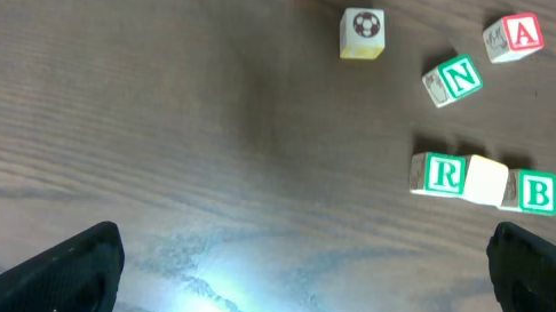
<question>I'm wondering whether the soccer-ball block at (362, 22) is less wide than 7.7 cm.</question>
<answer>yes</answer>
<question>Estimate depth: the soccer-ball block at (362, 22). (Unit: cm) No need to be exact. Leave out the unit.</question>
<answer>28</answer>
